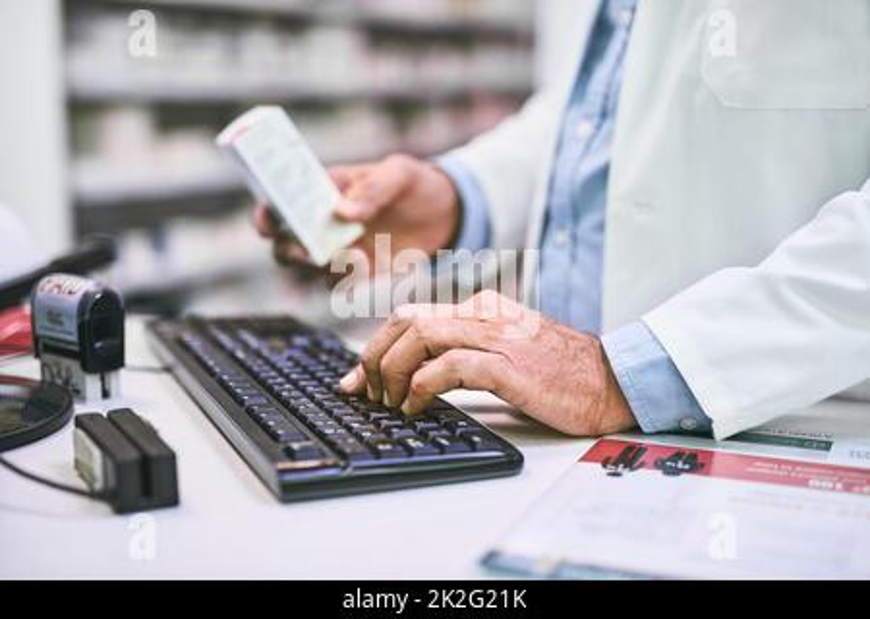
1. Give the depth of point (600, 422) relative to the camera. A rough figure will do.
Approximately 112 cm.
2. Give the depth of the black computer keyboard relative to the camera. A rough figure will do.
Approximately 107 cm.
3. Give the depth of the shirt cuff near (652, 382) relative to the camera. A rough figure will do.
Approximately 111 cm.
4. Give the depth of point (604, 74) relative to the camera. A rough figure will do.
Approximately 151 cm.
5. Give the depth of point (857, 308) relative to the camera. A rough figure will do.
Approximately 112 cm.
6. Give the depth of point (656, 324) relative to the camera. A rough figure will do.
Approximately 113 cm.
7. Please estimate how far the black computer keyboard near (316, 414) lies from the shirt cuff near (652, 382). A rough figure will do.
Approximately 25 cm.
